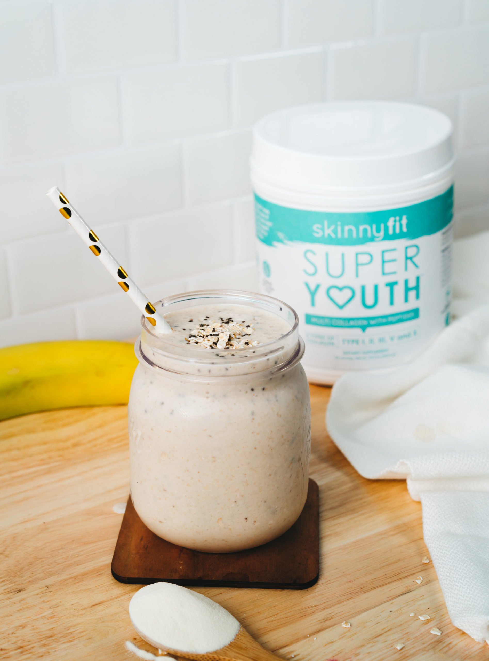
Measure the dark wood square coaster at (223, 567) to the white screw-on lid at (353, 149), straight line. Roughly is fine. Write numbers in words.
=> Twenty-eight centimetres.
What's the overall length of the white screw-on lid? Roughly is fine. Write numbers in words.
=> Twelve centimetres.
Is the mason jar at (219, 427) small enough across to fit a 20 centimetres opening? Write 1 for yes and 0 for no.
=> 1
What's the actual width across the white supplement container? Roughly is fine. Write numbers in words.
=> Twelve centimetres.
What is the distance between the white supplement container at (355, 228) and the scoop of white powder at (180, 619), measured point to point? Roughly is fine. Write numbers in words.
=> Twenty-seven centimetres.
How long is the dark wood square coaster please? Roughly is fine. Write numbers in words.
=> Ten centimetres.
The scoop of white powder, length end to end? Roughly is fine. Write numbers in words.
=> Five centimetres.
Report the depth value at the mason jar at (219, 427). Roughly is fine. Write numbers in words.
=> Fifty-one centimetres.
